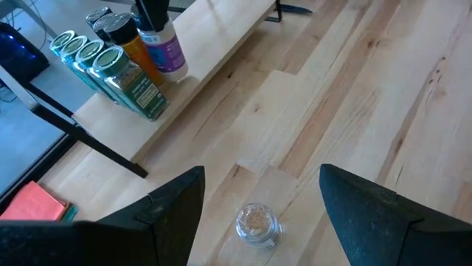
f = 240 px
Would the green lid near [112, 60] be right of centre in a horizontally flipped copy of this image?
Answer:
yes
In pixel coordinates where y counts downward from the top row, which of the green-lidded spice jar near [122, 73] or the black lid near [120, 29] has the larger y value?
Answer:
the green-lidded spice jar
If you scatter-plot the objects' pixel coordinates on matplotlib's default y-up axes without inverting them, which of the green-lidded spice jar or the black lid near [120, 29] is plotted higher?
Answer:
the green-lidded spice jar
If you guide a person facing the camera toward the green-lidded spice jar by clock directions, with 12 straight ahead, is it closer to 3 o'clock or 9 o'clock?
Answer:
3 o'clock
